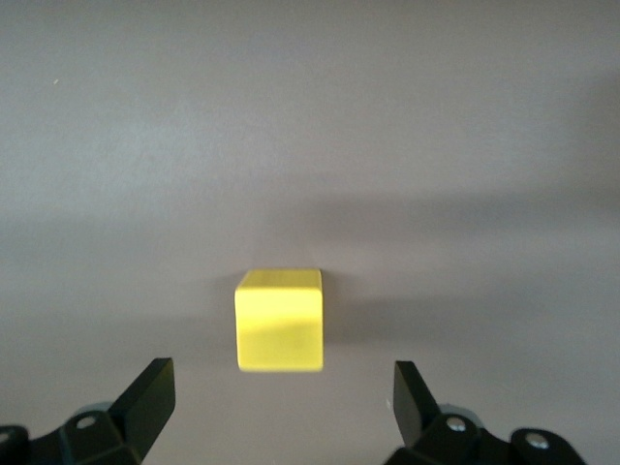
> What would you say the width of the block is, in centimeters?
4.9
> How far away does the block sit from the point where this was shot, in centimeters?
21.3
